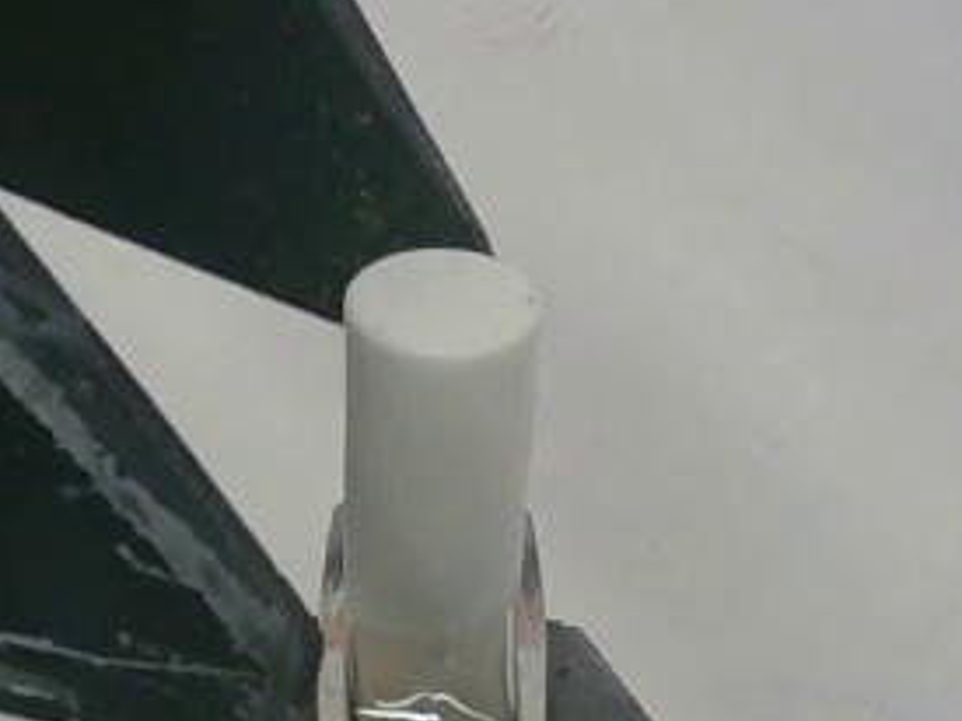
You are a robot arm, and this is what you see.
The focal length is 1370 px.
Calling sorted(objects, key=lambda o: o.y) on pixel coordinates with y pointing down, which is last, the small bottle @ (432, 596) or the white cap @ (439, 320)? the small bottle
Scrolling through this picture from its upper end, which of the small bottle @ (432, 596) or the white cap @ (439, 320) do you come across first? the white cap
